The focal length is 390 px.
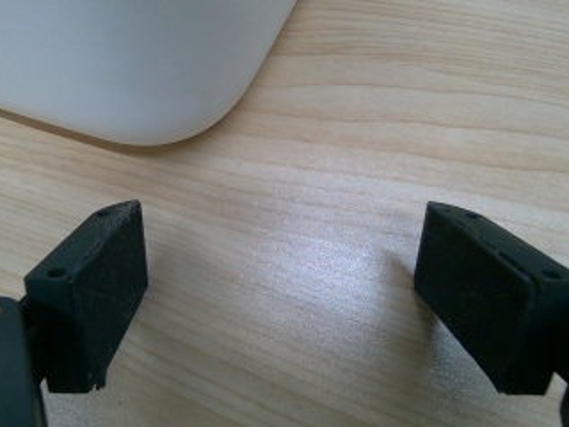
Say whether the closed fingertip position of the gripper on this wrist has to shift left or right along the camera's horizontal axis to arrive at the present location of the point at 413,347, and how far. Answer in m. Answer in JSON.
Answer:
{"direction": "right", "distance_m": 0.033}

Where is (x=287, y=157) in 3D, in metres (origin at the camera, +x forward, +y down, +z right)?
(0.124, -0.018, 0.001)

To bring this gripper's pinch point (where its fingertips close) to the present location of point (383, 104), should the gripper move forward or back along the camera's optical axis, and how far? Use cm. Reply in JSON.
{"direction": "forward", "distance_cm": 2.7}

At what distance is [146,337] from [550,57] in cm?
18.0

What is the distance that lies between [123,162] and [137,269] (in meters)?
0.054

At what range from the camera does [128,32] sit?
0.086 m

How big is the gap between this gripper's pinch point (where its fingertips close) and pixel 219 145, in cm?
3.6

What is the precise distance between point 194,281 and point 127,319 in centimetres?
3.1

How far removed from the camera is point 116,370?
0.088m

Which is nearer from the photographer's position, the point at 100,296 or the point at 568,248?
the point at 100,296

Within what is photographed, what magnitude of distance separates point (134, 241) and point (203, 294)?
3.1cm

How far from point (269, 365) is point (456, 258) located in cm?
4.8

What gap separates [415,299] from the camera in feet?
0.346

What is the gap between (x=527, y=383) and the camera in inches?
2.68

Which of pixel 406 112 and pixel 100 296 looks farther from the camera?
pixel 406 112

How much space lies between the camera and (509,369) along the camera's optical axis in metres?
0.067

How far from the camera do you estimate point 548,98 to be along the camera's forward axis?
0.150 meters

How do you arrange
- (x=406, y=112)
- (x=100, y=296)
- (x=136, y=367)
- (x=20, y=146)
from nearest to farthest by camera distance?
(x=100, y=296) → (x=136, y=367) → (x=20, y=146) → (x=406, y=112)

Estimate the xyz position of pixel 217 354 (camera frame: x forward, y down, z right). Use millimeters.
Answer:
(93, 34, -16)

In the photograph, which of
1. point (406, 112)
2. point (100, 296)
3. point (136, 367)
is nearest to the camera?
point (100, 296)

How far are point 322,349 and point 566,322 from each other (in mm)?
50

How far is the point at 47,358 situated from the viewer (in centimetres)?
5.1

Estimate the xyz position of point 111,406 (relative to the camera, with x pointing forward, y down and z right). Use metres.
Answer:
(0.084, 0.044, -0.039)

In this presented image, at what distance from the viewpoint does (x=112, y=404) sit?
8.4 centimetres

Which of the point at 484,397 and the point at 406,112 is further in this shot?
the point at 406,112

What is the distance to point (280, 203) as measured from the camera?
11.5 centimetres

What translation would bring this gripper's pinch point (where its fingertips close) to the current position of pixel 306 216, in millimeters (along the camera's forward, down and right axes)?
(2, -6, 8)
